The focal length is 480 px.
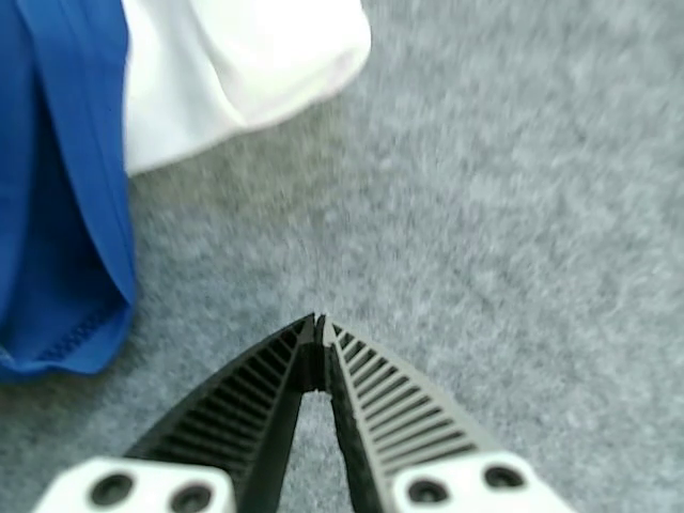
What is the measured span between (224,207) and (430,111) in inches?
2.88

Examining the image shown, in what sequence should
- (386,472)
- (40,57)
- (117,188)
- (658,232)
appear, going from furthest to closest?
(658,232) → (117,188) → (40,57) → (386,472)

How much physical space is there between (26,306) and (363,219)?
3.86 inches

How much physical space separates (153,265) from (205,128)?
0.046 meters

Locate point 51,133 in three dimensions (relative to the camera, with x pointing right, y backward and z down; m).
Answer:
(-0.068, -0.113, -0.029)

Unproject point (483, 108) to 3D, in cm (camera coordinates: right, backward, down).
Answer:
(4.6, -15.8, -4.8)

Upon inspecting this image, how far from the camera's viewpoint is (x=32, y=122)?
0.111 metres

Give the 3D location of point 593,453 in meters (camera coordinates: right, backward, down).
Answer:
(0.074, -0.142, 0.058)

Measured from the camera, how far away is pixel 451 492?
7.0 centimetres

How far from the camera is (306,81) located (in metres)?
0.131

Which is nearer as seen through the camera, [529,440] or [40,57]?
[40,57]

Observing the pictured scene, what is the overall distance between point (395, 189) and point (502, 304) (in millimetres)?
49

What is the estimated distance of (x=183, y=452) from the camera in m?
0.083

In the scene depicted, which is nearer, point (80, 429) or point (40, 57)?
point (40, 57)

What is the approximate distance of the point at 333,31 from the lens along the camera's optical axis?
0.415 ft

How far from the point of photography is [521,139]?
15.6 centimetres

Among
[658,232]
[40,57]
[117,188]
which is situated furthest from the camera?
[658,232]

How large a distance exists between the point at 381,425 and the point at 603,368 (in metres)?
0.093

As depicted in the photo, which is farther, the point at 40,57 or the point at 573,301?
the point at 573,301

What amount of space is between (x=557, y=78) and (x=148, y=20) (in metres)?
0.126

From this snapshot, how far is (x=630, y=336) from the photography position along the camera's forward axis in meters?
0.147

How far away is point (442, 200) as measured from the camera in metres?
0.153

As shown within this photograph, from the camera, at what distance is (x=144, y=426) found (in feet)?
0.469
